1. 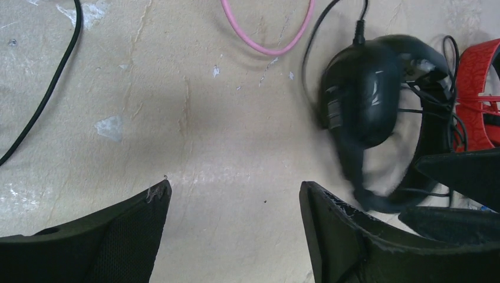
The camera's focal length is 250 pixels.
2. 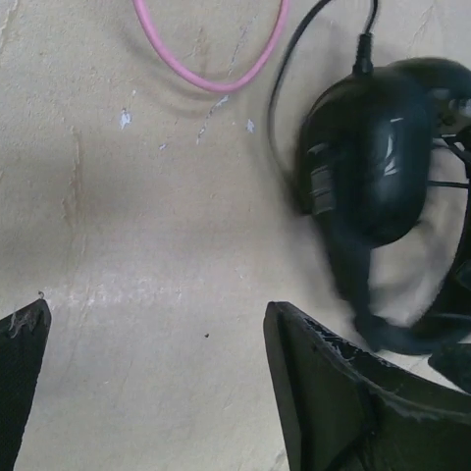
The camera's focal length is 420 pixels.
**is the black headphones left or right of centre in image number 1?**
right

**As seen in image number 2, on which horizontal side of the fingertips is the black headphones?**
right

